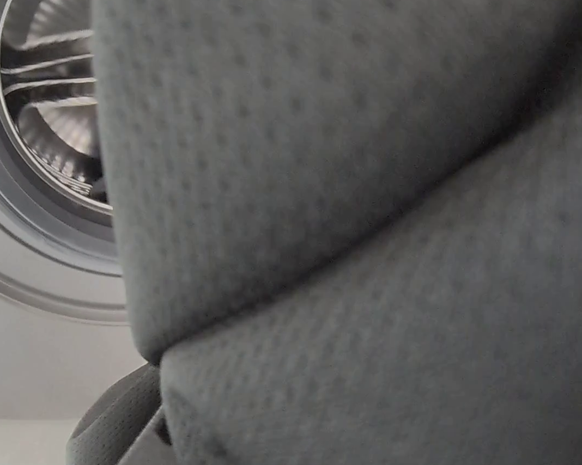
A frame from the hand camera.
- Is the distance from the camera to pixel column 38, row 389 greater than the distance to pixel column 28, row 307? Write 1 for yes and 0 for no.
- 1
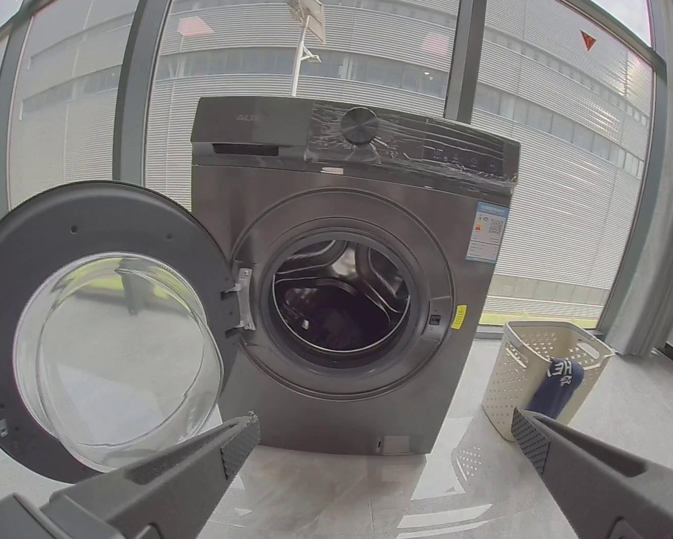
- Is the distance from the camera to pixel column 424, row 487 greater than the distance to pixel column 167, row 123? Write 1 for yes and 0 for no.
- 0
